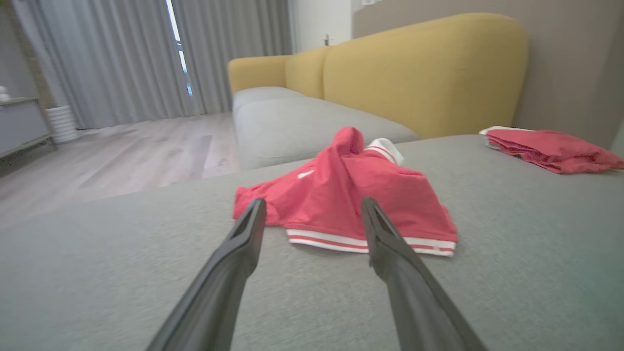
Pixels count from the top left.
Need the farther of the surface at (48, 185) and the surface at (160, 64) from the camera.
The surface at (160, 64)
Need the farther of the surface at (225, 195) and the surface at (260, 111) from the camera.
The surface at (260, 111)
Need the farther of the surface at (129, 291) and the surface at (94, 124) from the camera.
The surface at (94, 124)
